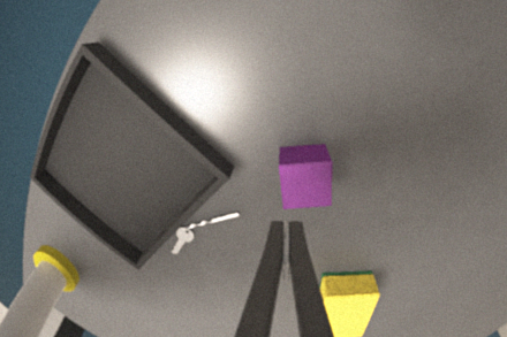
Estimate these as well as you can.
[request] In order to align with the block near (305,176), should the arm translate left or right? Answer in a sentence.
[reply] With the gripper as reference, the block near (305,176) sits to the right.
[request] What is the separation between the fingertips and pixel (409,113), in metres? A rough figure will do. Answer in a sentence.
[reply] The straight-line distance between the gripper tips and pixel (409,113) is 0.16 metres.
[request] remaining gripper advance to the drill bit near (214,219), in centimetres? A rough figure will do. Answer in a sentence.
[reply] Along where the gripper points, the separation between its tips and the drill bit near (214,219) is 10 centimetres.
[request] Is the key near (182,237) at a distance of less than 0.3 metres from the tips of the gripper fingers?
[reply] yes
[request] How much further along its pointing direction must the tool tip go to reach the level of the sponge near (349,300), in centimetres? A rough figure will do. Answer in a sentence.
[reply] Looking down the gripper's axis, the fingertips are behind the sponge near (349,300) by 6 centimetres.
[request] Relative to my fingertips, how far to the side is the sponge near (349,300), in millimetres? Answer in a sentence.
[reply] Laterally, the sponge near (349,300) lies away from the gripper tips by 70 millimetres to the right.
